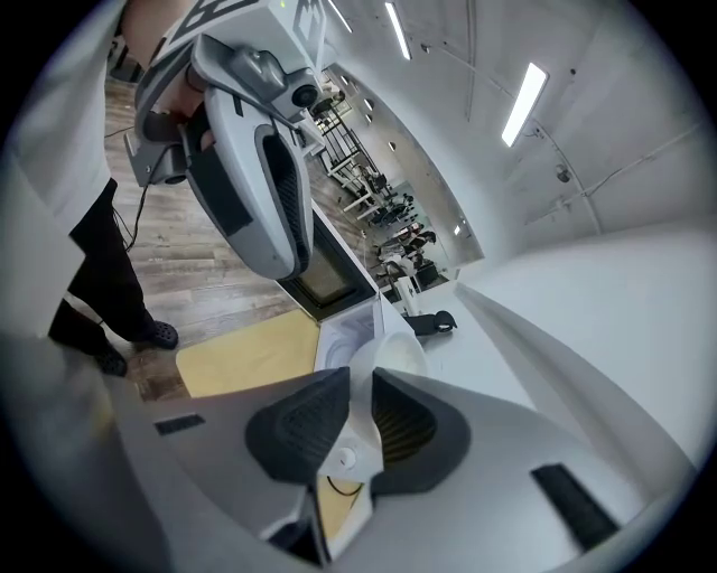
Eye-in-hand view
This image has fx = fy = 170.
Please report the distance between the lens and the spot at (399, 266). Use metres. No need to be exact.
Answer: 3.19
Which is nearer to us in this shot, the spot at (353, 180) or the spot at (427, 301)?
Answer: spot at (427, 301)
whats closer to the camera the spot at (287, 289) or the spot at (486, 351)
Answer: spot at (287, 289)
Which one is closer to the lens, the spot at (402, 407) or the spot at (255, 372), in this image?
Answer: spot at (402, 407)
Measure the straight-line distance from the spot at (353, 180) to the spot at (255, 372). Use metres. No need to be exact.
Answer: 4.69
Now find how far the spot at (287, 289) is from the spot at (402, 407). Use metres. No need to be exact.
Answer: 0.50
